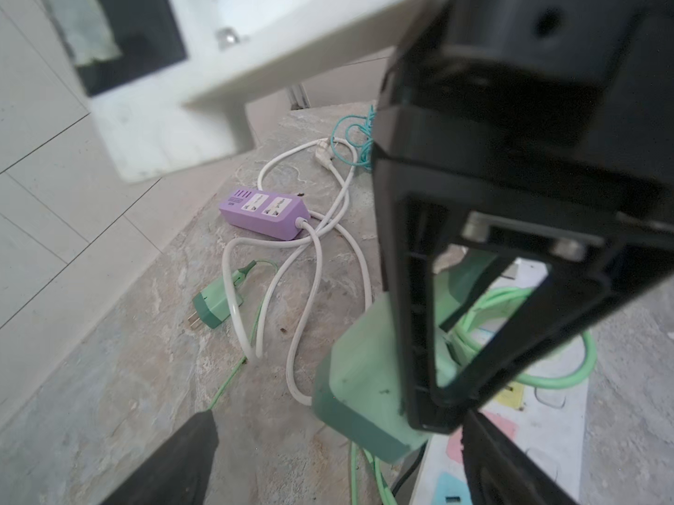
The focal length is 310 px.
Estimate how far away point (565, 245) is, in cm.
6.6
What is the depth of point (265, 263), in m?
0.413
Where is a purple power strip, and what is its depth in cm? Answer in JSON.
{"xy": [263, 212], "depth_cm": 42.0}
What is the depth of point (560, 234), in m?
0.060
